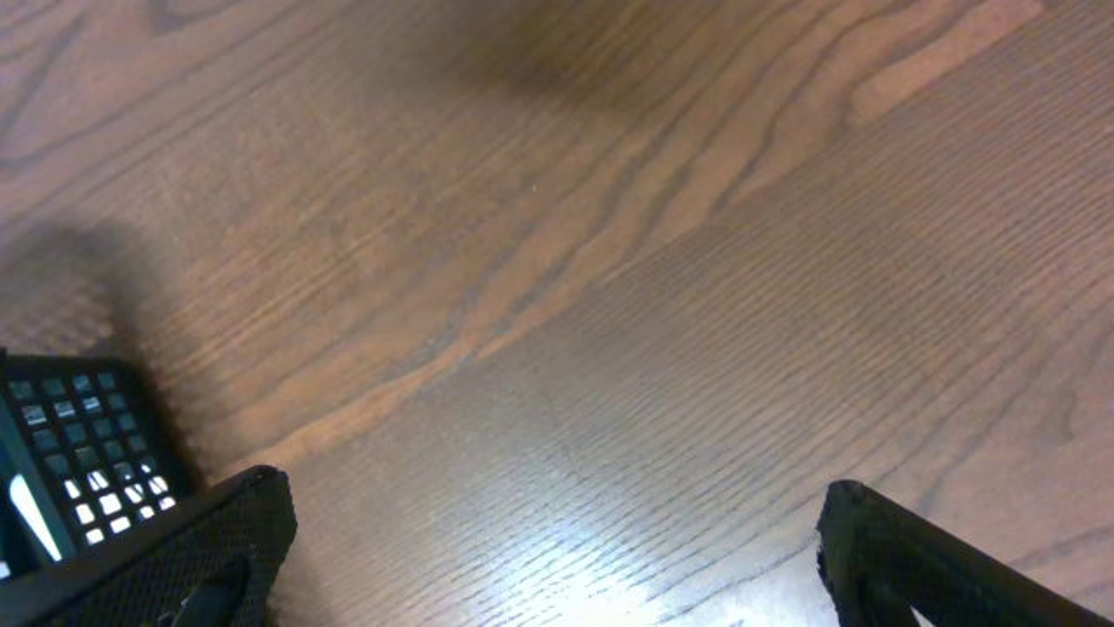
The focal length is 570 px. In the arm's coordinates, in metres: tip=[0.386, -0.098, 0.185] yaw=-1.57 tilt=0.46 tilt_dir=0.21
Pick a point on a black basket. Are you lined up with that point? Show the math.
Black basket: at (87, 450)
Going straight down, the gripper lands at: (592, 388)
Offset right in the image: about -0.231 m
Offset up in the image: about -0.027 m
Image right, in the arm's axes = (cos(yaw), sin(yaw)) = (cos(-1.57), sin(-1.57)) = (0.001, -1.000)
Image up, in the arm's axes = (-sin(yaw), cos(yaw)) = (1.000, 0.001)
Move = offset right * image right + offset up * image up = -0.231 * (0.001, -1.000) + (-0.027) * (1.000, 0.001) = (-0.027, 0.231) m
Goal = tip + move = (0.386, -0.098) + (-0.027, 0.231) = (0.359, 0.133) m
Distance to move = sqrt((-0.027)^2 + 0.231^2) = 0.233 m
Lined up (within 0.02 m)? 0.233 >= 0.02, so no
